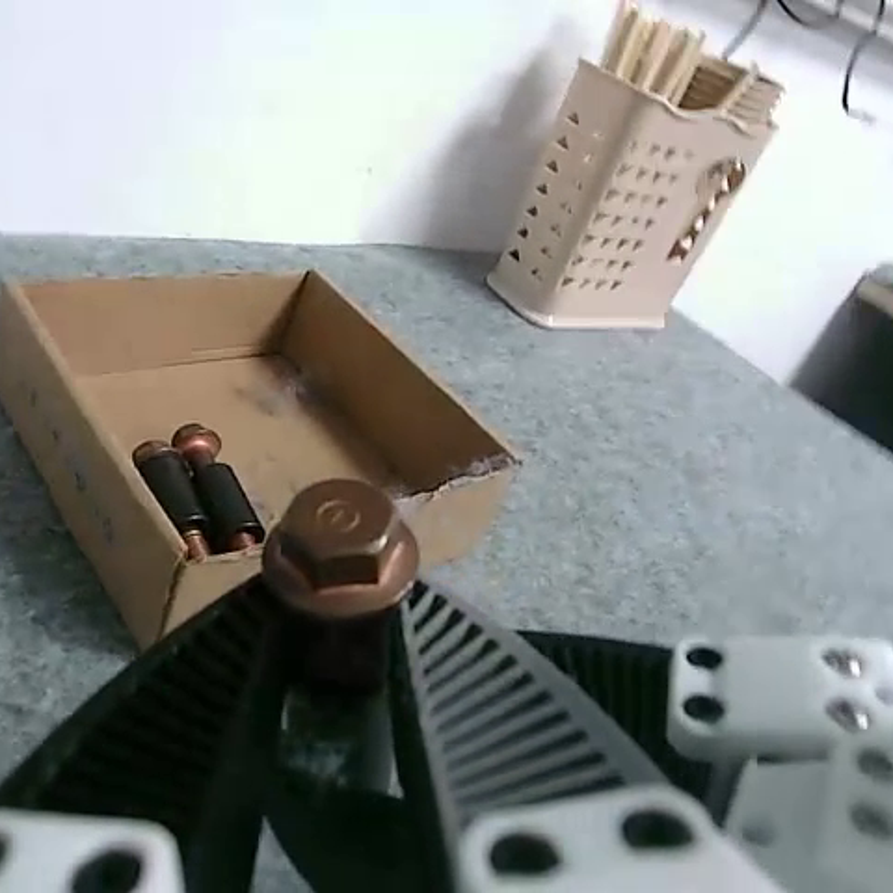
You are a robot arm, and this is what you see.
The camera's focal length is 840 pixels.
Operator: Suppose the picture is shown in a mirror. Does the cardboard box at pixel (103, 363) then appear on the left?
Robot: no
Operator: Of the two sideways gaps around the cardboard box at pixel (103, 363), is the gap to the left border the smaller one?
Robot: yes
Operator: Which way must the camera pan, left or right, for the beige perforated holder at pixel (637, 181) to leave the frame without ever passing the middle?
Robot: left
